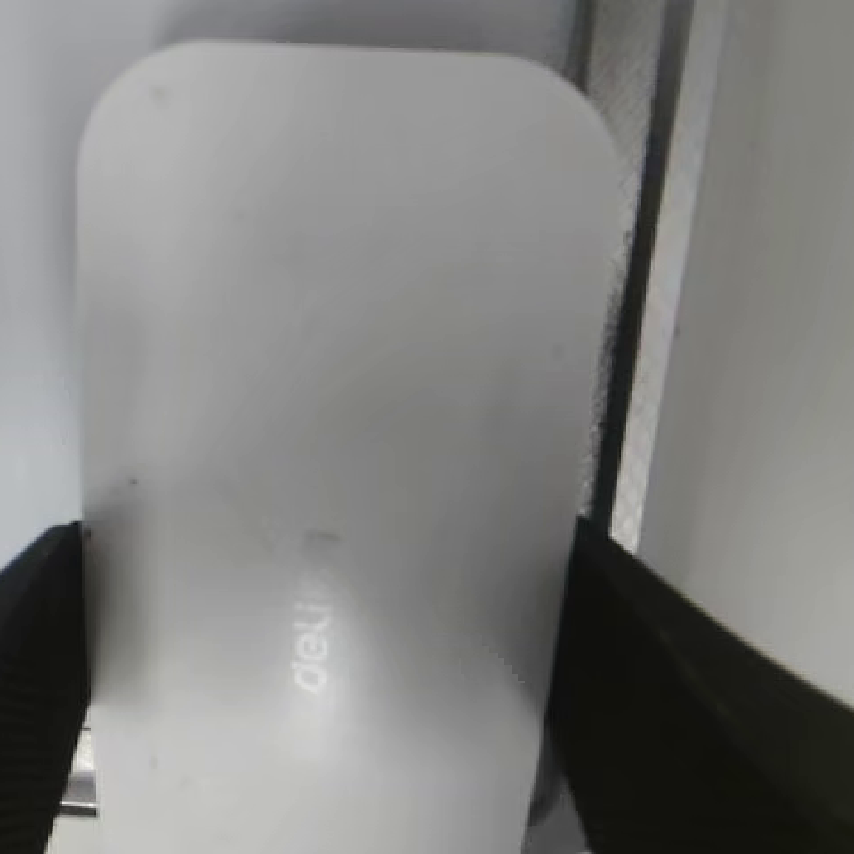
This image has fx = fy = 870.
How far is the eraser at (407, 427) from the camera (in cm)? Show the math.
Physical size ~ 6.3 cm
Endpoints: (82, 427), (591, 427)
Size in the image = 591 - 82 = 509 px
Depth = focal length * physical size / size in the image = 870 * 6.3 / 509 = 10.8 cm
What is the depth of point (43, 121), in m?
0.134
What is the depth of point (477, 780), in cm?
11.8
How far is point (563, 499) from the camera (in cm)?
10.8
